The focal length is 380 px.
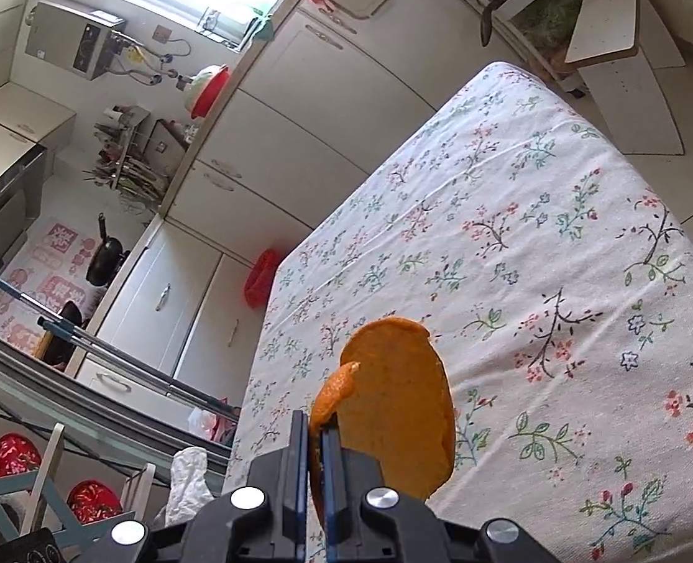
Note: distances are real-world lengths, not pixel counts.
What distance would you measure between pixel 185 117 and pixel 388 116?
1153mm

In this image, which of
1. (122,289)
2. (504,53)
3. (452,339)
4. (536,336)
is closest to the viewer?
(536,336)

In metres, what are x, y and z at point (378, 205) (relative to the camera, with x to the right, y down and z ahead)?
(0.040, -0.095, 0.472)

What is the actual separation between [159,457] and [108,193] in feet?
6.27

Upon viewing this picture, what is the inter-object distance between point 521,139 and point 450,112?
165mm

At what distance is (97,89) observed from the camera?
1606 millimetres

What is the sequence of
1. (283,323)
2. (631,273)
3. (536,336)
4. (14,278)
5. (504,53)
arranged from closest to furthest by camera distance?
(631,273)
(536,336)
(283,323)
(504,53)
(14,278)

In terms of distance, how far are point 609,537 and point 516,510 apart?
0.05m

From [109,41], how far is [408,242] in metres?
1.96

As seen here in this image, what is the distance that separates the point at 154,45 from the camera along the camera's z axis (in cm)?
149.0

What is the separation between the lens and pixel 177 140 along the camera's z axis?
1.80 metres

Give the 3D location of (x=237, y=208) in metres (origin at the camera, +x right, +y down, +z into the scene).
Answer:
(-0.462, -0.323, 1.590)

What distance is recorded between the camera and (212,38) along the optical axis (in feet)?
4.94

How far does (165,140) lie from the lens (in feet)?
5.89

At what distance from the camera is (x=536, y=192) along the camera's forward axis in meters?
0.25

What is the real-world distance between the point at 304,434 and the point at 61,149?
101.20 inches

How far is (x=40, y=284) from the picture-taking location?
1.53m

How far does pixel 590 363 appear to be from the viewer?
0.496ft

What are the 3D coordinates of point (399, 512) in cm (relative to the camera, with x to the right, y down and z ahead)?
(1.3, 4.9, 7.1)

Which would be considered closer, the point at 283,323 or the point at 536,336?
the point at 536,336

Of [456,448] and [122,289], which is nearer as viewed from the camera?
[456,448]

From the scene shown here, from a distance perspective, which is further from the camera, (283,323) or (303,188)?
(303,188)

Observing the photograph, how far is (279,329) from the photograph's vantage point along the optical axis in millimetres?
521
